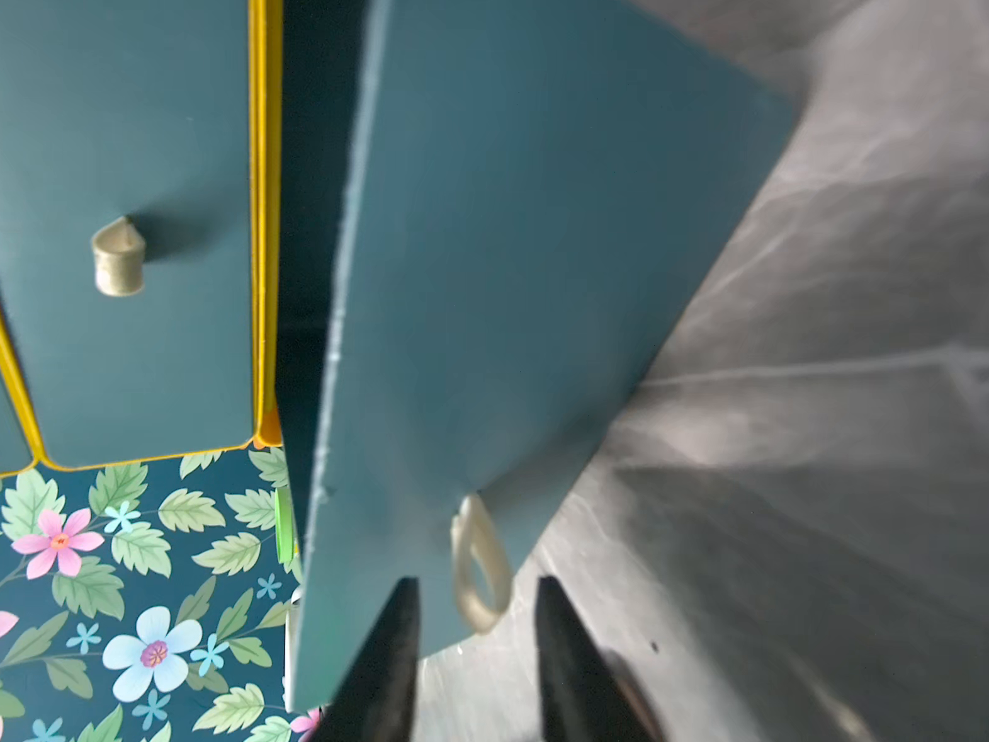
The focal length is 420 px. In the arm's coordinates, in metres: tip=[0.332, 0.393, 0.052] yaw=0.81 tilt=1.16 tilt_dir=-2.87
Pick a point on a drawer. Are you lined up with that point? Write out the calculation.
Drawer: at (90, 91)
Going straight down, the gripper lands at: (598, 565)
Error right in the image ≈ -0.056 m
Error up in the image ≈ 0.115 m
Image right, in the arm's axes = (cos(yaw), sin(yaw)) = (cos(0.81), sin(0.81)) = (0.689, 0.724)
Image up, in the arm's axes = (-sin(yaw), cos(yaw)) = (-0.724, 0.689)
Move = error right × image right + error up × image up = -0.056 × (0.689, 0.724) + 0.115 × (-0.724, 0.689) = (-0.122, 0.039) m
Target = tip + move = (0.332, 0.393) + (-0.122, 0.039) = (0.210, 0.432) m
Distance to move = √((-0.122)² + 0.039²) = 0.128 m
Lined up (within 0.02 m)? 0.128 ≥ 0.02, so no
